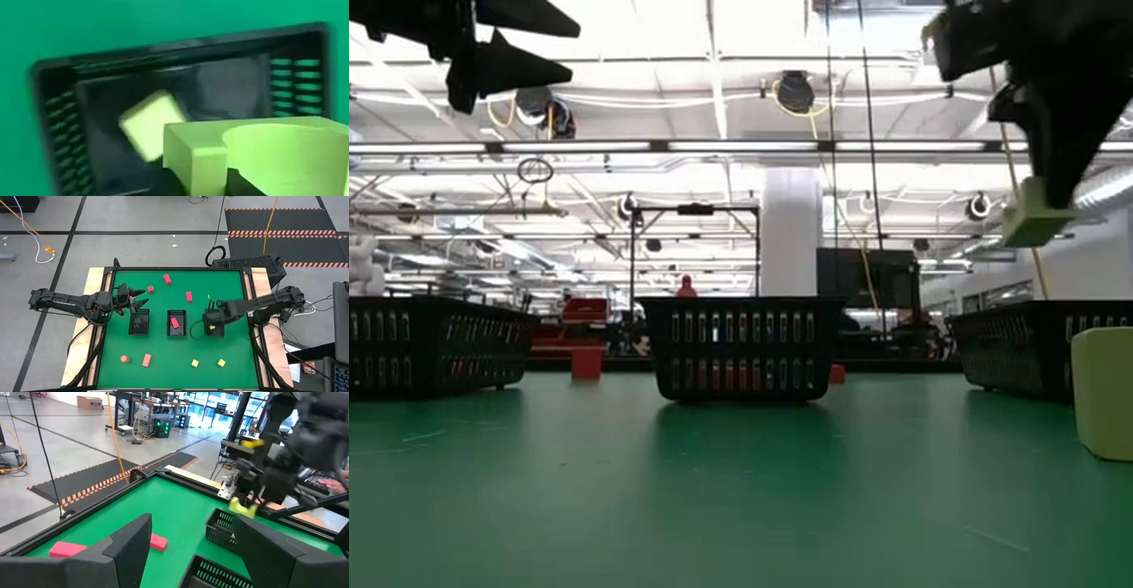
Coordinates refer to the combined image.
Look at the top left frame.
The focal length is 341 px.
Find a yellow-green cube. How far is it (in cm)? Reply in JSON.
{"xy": [152, 123], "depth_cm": 17.9}
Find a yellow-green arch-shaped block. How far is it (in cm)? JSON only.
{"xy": [277, 171], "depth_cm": 10.5}
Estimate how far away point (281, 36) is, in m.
0.164
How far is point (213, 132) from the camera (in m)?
0.099
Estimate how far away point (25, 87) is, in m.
0.207
